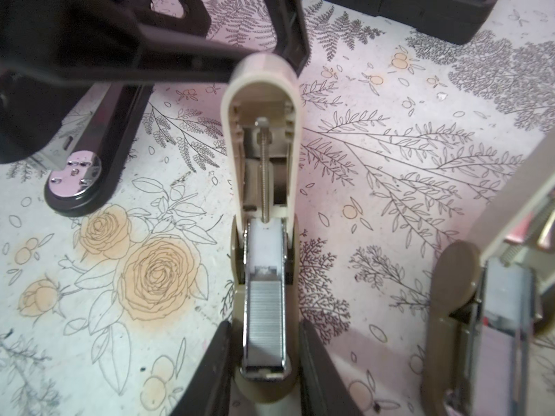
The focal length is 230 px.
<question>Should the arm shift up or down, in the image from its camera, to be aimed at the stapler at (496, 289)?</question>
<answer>up</answer>
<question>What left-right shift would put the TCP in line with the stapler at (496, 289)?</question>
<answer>8.1 cm to the right</answer>
